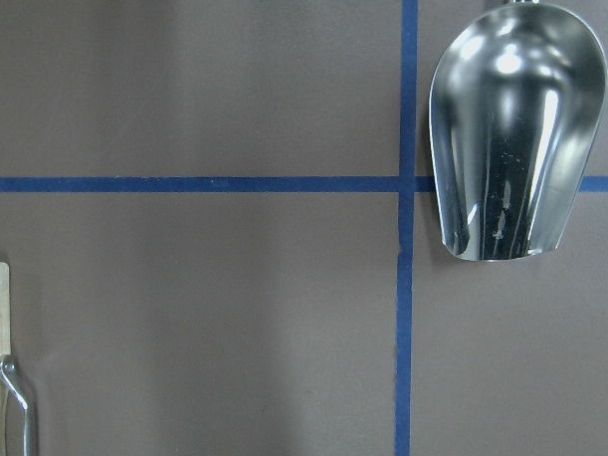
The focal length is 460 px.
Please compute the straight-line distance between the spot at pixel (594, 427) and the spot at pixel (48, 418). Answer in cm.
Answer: ~36.7 cm.
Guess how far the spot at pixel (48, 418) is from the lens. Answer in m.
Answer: ~0.311 m.
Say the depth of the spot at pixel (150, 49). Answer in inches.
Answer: ~11.6 in.
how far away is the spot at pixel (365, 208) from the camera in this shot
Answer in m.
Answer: ~0.298 m.
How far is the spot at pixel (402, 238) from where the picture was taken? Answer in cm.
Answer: ~29.9 cm.
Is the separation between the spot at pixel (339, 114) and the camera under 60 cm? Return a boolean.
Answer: True
